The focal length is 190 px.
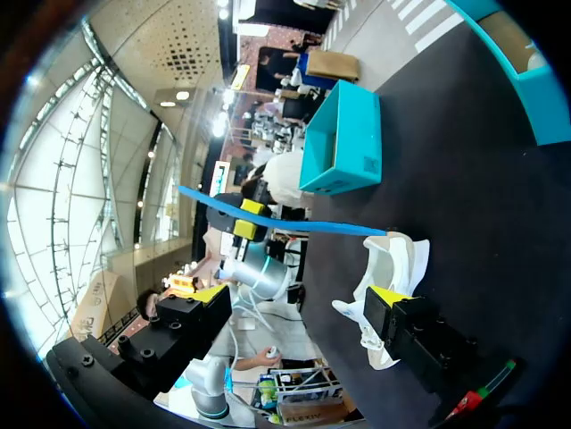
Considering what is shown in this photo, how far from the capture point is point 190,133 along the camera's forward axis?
17.224 feet

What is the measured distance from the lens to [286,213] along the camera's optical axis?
2819 mm

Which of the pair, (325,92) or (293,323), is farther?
(325,92)

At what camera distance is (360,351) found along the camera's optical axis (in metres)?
0.40

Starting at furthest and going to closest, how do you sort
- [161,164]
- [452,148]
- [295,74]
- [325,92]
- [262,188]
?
[161,164] > [325,92] > [295,74] > [262,188] > [452,148]

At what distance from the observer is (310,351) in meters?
0.83

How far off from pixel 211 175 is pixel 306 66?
5.26m

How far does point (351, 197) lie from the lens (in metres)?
0.61

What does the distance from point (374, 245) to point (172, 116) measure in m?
7.04

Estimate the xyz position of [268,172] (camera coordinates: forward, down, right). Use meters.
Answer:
(1.289, -0.338, -0.206)

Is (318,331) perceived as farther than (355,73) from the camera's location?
No

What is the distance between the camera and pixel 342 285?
0.59 metres

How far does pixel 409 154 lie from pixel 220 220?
416mm

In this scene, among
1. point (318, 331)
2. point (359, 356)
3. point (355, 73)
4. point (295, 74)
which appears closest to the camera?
point (359, 356)

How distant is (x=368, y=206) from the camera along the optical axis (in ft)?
1.66

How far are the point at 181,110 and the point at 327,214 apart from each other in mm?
6700

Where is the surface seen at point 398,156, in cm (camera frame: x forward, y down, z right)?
(39.5, -15.4, 24.5)

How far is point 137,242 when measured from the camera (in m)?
4.24

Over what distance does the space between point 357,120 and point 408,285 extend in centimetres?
42.0

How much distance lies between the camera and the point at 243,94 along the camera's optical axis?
5.04 m

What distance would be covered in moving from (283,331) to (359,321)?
76.6cm

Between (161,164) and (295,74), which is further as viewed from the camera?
(161,164)

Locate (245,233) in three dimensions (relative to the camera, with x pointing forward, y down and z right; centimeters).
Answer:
(22.8, 1.7, -6.5)
